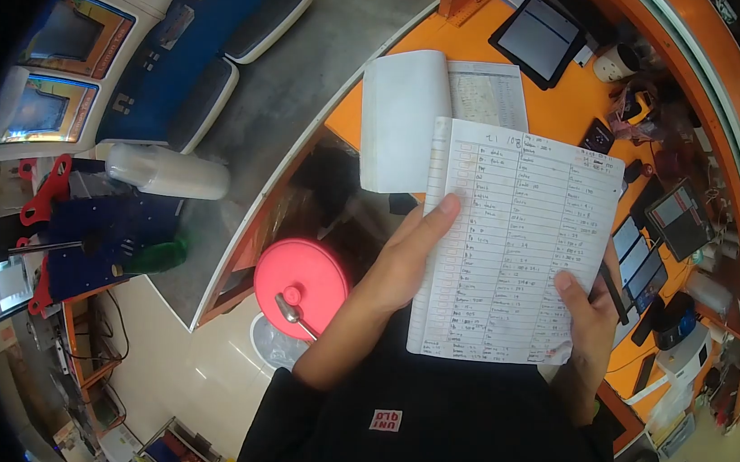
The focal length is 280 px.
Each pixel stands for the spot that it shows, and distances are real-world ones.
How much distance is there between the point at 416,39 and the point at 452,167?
19.92 inches

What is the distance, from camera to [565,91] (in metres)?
0.481

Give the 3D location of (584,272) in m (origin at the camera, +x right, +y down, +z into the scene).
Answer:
(0.193, 0.036, 0.195)

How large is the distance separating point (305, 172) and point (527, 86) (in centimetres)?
76.7

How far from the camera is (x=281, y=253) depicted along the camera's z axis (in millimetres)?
841

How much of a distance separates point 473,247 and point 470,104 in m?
0.439

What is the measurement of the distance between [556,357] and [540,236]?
128mm

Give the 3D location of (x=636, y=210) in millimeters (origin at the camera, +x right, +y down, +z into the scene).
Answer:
(700, -67, 480)

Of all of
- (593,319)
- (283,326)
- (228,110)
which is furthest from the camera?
(283,326)

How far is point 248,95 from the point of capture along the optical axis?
61.0 centimetres

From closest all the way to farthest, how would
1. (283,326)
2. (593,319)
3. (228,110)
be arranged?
(593,319) → (228,110) → (283,326)

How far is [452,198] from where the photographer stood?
191mm

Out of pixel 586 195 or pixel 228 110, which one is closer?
pixel 586 195

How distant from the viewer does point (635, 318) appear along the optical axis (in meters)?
0.500

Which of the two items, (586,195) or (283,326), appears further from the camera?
(283,326)

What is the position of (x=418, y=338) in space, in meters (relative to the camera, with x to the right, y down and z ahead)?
(0.043, 0.098, 0.237)

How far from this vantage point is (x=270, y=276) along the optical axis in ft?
2.802

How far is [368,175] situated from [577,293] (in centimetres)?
45.7

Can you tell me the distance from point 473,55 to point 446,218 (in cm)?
52.8

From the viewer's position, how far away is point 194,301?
68.9 centimetres

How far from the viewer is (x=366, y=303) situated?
23.7 cm

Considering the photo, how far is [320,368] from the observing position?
302 millimetres
